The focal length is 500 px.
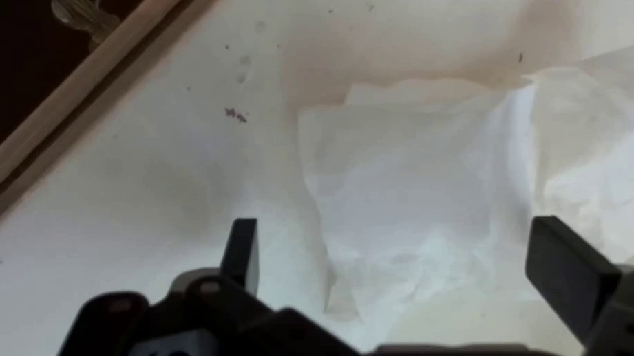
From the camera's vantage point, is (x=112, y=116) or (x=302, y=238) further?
(x=302, y=238)

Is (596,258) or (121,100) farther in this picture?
(121,100)

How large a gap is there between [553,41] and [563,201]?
7.0 cm

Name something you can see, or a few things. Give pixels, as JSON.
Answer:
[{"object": "paper", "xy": [407, 172]}]

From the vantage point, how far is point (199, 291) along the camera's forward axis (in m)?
0.112

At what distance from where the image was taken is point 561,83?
18.5 cm

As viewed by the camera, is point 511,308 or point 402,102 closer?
point 402,102

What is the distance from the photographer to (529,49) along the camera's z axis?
0.690ft

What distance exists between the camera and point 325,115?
176 millimetres

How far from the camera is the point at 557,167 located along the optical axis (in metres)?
0.190

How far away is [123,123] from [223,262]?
57mm

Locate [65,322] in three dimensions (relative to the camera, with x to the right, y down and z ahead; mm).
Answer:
(-79, 46, 158)

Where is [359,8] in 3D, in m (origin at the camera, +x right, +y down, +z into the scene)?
(0.015, -0.059, 0.175)

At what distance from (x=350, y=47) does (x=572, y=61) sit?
10.9 centimetres

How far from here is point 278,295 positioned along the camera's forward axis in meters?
0.188

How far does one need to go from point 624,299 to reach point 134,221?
0.134 meters

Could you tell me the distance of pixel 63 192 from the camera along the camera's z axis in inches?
5.89

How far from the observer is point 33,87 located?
2.947 feet
